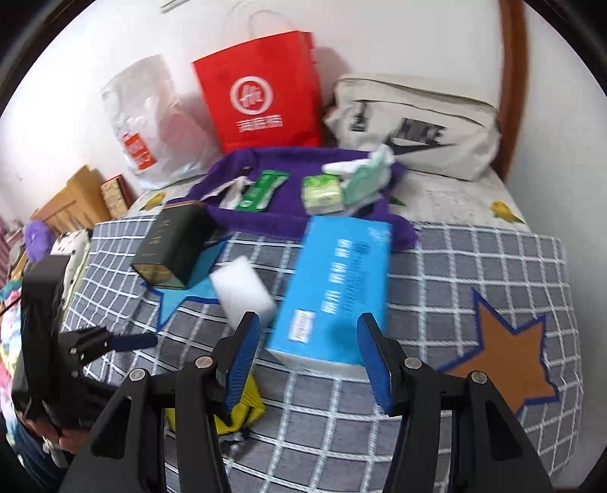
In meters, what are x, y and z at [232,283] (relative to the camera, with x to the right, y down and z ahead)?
(-0.083, 0.028, 0.247)

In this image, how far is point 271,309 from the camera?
0.228 metres

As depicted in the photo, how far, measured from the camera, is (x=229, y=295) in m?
0.238

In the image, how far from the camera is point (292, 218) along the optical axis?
0.290 meters

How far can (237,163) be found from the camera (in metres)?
0.459

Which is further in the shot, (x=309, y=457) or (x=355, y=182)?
(x=355, y=182)

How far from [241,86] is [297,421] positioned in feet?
1.733

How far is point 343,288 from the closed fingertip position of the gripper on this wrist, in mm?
70

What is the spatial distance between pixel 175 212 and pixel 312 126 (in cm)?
30.1

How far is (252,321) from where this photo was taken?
0.354 feet

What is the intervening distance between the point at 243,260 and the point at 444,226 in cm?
26.7

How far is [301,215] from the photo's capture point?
341 millimetres

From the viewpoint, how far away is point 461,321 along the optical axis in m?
0.210

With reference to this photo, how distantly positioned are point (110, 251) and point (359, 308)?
519mm

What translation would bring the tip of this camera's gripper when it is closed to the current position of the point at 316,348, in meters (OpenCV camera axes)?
(0.005, 0.031, 0.037)

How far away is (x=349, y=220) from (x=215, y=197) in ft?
0.821

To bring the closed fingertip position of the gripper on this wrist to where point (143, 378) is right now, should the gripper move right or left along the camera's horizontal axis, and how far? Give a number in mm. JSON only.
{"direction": "left", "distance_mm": 60}

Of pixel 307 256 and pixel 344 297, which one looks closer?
pixel 344 297

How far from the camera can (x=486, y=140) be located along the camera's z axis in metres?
0.311

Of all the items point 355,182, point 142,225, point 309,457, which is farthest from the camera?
point 142,225

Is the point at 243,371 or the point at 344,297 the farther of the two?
the point at 344,297

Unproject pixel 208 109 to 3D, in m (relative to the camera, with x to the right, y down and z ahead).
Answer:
(-0.217, -0.325, 0.401)

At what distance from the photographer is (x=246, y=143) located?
1.512ft

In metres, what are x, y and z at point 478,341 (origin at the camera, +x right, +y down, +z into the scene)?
(0.183, 0.090, 0.190)

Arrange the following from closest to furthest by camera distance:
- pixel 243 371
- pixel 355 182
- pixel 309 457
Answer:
pixel 243 371, pixel 309 457, pixel 355 182

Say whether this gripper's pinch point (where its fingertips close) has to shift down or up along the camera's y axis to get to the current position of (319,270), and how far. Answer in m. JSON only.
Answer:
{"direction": "up", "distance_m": 0.025}

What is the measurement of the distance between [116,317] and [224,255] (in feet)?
0.703
